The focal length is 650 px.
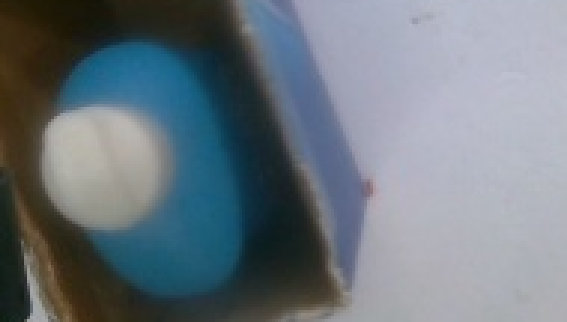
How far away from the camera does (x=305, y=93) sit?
0.26 meters

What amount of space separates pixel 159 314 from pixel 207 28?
166 mm

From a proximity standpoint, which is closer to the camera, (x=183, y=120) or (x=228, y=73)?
(x=183, y=120)

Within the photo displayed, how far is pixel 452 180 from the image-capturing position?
0.35 metres

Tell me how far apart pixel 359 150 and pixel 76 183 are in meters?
0.21

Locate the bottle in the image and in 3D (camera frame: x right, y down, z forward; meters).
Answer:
(165, 183), at (-0.032, 0.006, 0.174)

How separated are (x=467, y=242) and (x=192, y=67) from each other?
21.2cm

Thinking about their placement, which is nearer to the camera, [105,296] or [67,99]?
[67,99]

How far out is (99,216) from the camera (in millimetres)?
169

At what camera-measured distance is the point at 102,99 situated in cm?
17.4

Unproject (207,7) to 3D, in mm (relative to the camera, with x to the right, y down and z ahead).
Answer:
(-41, -83, 352)

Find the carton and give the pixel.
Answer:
(284, 67)

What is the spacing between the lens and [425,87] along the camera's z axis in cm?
34.4

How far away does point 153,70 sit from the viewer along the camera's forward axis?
0.612ft

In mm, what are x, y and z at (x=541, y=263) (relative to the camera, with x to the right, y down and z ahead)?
(139, 56, 350)

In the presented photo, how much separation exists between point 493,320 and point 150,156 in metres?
0.26

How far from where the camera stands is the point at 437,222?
1.161ft

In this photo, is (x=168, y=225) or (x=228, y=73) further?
(x=228, y=73)

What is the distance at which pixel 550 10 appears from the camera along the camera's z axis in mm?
330
